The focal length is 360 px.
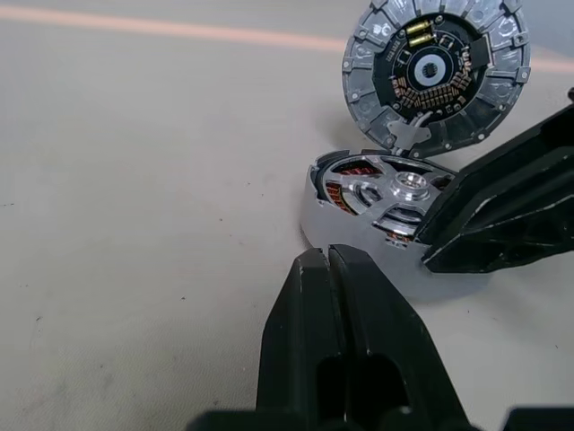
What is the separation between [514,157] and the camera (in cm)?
12.5

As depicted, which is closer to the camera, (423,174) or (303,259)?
(303,259)

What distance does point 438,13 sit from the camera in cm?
17.0

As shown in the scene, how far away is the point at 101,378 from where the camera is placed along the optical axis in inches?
4.62

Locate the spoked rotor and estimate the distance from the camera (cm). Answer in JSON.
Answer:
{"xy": [395, 191], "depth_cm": 15.8}

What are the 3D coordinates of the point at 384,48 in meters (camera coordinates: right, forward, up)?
(0.050, 0.183, 0.088)

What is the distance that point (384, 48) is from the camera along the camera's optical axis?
0.598 ft

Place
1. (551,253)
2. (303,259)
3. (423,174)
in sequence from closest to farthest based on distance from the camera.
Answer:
1. (303,259)
2. (551,253)
3. (423,174)

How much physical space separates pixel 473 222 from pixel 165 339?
120 mm

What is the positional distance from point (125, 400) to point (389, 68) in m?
0.189

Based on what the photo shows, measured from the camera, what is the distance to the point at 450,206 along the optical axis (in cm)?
13.8

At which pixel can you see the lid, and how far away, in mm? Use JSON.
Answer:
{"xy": [435, 73], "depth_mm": 180}

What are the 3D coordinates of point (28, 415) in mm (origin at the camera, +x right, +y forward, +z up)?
(-79, 107, -60)

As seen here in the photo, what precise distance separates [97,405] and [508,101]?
0.713ft

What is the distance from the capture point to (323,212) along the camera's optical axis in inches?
5.89

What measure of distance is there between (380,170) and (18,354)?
164 millimetres

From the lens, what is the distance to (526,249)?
0.123 metres

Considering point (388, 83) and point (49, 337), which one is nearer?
point (49, 337)

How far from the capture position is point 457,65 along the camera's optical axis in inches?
6.93
